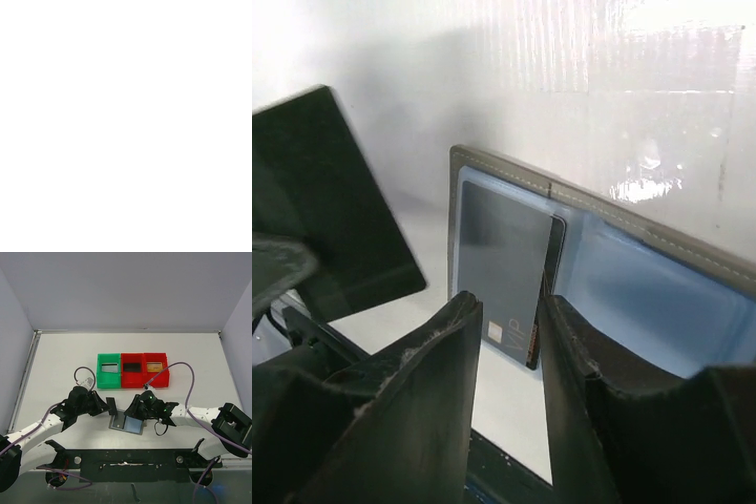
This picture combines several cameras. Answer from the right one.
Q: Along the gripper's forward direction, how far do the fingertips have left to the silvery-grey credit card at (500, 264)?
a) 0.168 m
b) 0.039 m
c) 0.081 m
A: b
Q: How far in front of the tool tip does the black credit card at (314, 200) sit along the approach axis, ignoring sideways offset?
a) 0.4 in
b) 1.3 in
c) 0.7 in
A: b
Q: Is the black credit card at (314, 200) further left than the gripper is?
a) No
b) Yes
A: b
